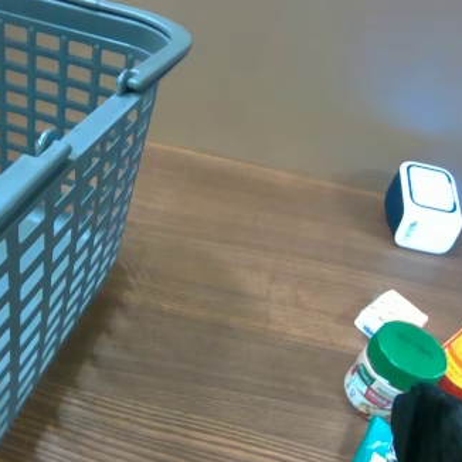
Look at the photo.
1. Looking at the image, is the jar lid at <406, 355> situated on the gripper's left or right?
Right
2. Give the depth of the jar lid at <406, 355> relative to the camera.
Approximately 41.7cm
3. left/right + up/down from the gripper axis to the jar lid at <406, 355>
20.1cm to the right and 20.2cm down
